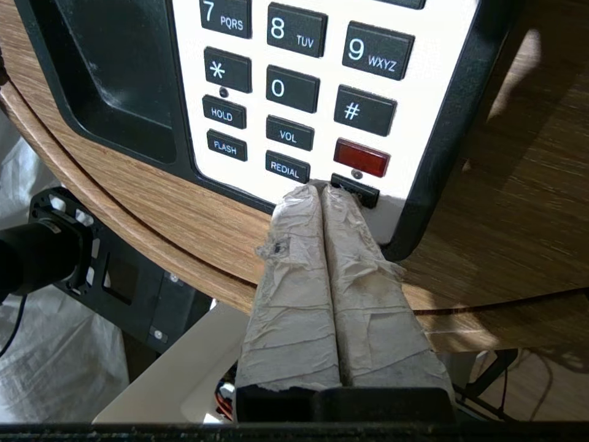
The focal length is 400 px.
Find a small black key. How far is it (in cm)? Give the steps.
Location: (358, 190)
Opposite edges: (330, 182), (377, 200)
Size in the image = √((377 - 330)² + (200 - 182)²) = 50 px
Actual size ≈ 1.5 cm
Distance = focal length · actual size / size in the image = 400 · 1.5 / 50 = 12.0 cm
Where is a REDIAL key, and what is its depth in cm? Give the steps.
Location: (288, 166)
Opposite edges: (265, 159), (309, 175)
Size in the image = √((309 - 265)² + (175 - 159)²) = 47 px
Actual size ≈ 1.5 cm
Distance = focal length · actual size / size in the image = 400 · 1.5 / 47 = 12.8 cm
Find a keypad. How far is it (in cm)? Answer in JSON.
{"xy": [289, 85], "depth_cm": 10.5}
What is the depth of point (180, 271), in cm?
22.8
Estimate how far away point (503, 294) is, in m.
0.146
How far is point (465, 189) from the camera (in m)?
0.130
